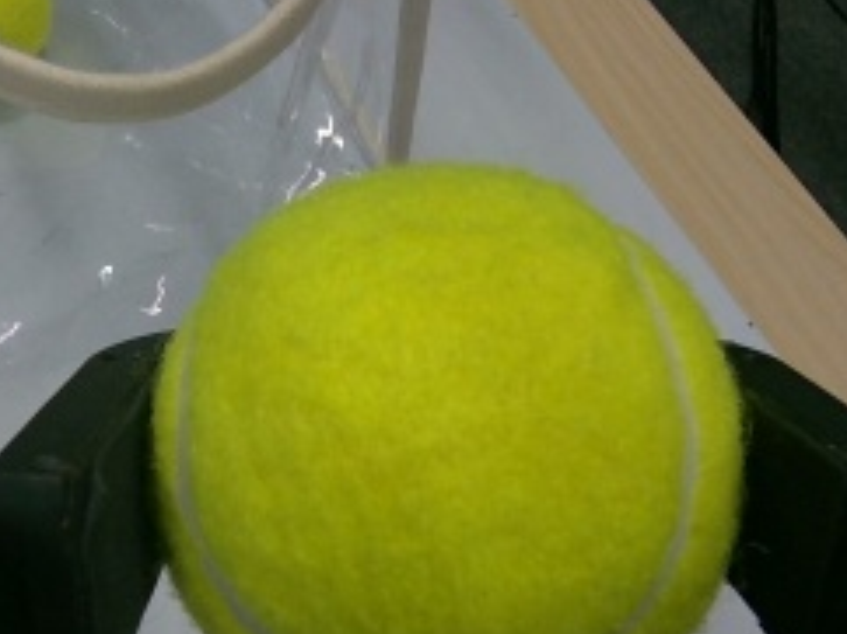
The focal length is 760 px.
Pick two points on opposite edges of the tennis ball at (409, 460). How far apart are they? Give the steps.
Actual size ≈ 6.0 cm
Opposite edges: (159, 460), (740, 460)
Size in pixels = 740 - 159 = 581 px
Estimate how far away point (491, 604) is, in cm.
6.6
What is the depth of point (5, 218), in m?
0.33
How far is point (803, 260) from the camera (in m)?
0.39
